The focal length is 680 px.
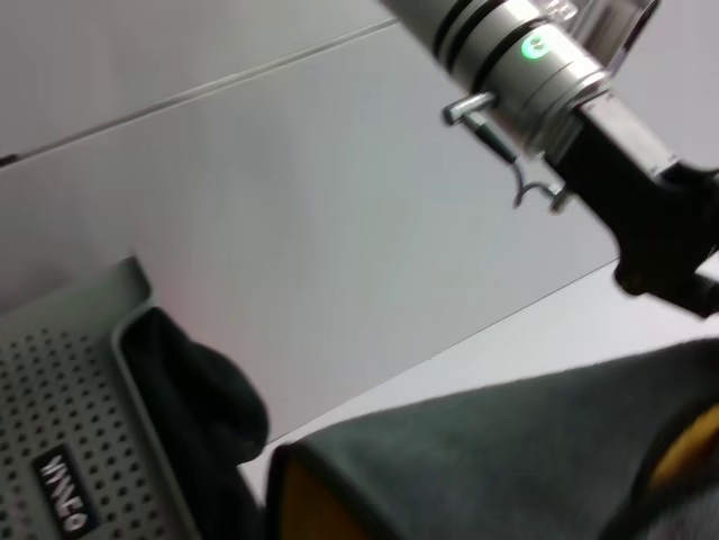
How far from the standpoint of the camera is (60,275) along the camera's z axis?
0.570m

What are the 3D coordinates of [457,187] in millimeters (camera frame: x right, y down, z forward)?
(99, -93, 744)

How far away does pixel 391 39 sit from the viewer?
2.082ft

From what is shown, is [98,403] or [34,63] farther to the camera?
[34,63]

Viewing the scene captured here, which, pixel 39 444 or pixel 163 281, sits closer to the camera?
pixel 39 444

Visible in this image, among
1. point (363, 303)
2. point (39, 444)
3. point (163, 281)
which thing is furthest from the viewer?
point (363, 303)

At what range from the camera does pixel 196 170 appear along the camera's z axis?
590mm

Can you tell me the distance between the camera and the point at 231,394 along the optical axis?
1.611ft

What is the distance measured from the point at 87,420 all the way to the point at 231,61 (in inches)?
12.46

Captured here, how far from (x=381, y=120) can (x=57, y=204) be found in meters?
0.300

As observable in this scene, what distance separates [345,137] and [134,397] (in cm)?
34.2

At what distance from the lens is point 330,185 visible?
664 mm

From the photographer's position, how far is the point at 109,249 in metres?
0.581

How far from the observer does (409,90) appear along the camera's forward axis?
66.5 centimetres

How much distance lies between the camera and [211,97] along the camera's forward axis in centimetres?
57.0

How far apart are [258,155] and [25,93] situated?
0.622 feet

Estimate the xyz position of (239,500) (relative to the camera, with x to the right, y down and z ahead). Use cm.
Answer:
(-7.0, 12.5, 37.8)

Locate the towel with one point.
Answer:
(506,450)
